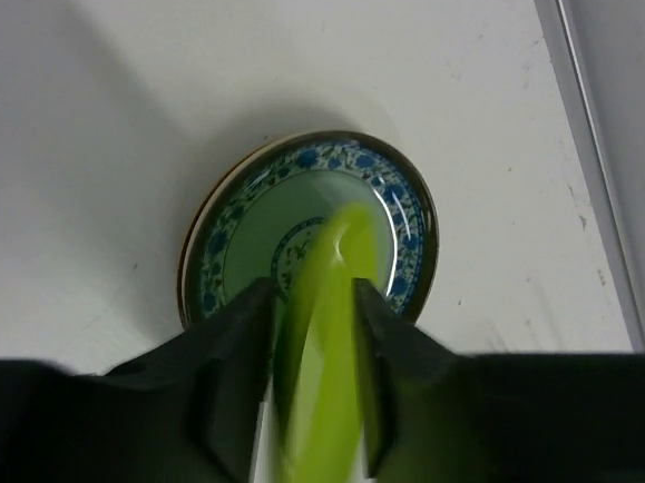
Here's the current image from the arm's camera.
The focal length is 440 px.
- Report the depth value at pixel (593, 35).
Options: 50.8 centimeters | 21.0 centimeters | 32.7 centimeters
- 32.7 centimeters
- Check which of pixel (393, 40) and pixel (52, 333) is farther from the camera.
Options: pixel (393, 40) | pixel (52, 333)
- pixel (393, 40)
- is pixel (139, 242) behind pixel (185, 385) depth-wise
Options: No | Yes
- Yes
- Tell me how far into the scene pixel (287, 63) sits, measured from the camera.
Options: 22.6 centimeters | 13.3 centimeters | 38.4 centimeters
- 22.6 centimeters
- Depth of pixel (333, 99) from the viewer?
Options: 13.0 centimeters | 24.2 centimeters
- 24.2 centimeters
- Length of the straight line joining pixel (287, 63) and pixel (333, 99)?
Options: 5.6 centimeters | 3.2 centimeters | 1.9 centimeters
- 3.2 centimeters
- What distance separates pixel (139, 242) from pixel (393, 40)?
Options: 18.0 centimeters | 3.8 centimeters | 8.2 centimeters
- 18.0 centimeters
